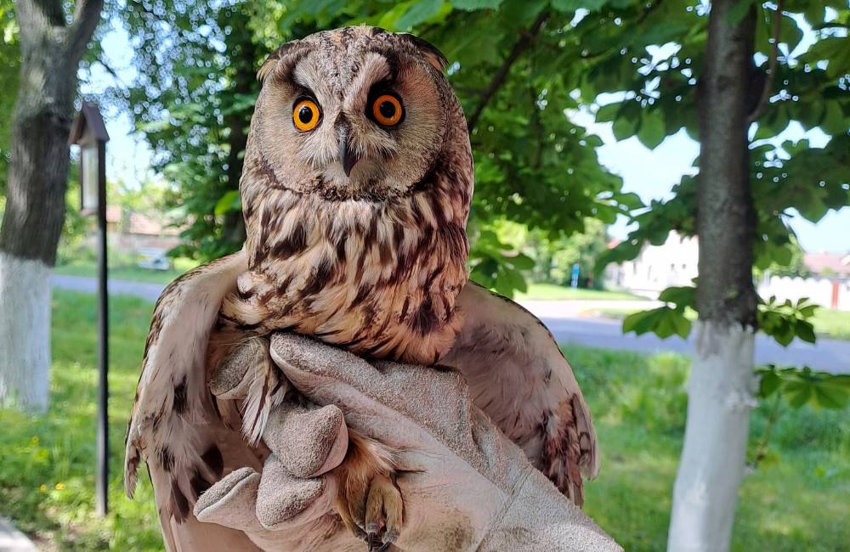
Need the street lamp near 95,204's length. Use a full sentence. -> The span of the street lamp near 95,204 along its longest direction is 220.0cm.
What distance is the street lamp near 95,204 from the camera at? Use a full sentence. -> Relative to the camera, the street lamp near 95,204 sits at a depth of 382.7cm.
